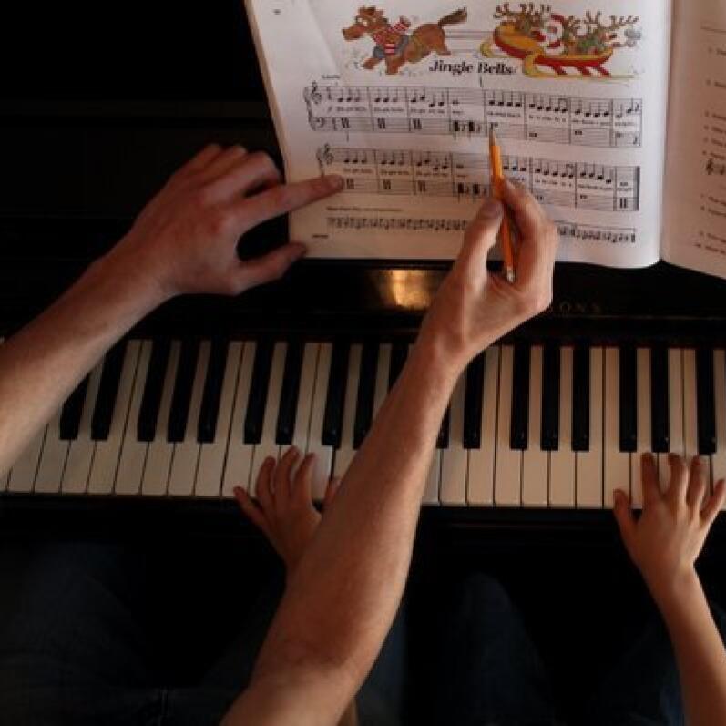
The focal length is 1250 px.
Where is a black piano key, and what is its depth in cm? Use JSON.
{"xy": [705, 400], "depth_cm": 105.7}
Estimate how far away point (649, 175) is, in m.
0.911
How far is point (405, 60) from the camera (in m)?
0.853
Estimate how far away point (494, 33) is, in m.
0.835
